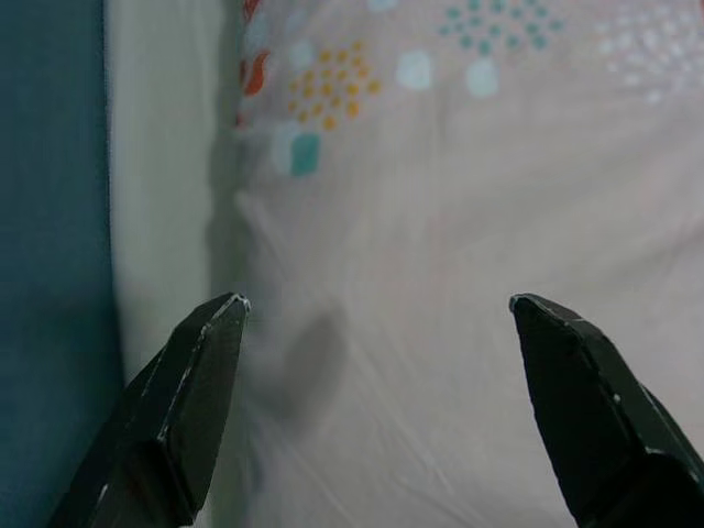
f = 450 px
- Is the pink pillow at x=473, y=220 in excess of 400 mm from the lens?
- Nope.
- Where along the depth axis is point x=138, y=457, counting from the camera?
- Looks like 65 mm.
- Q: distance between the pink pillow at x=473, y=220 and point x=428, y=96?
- Roughly 79 mm.
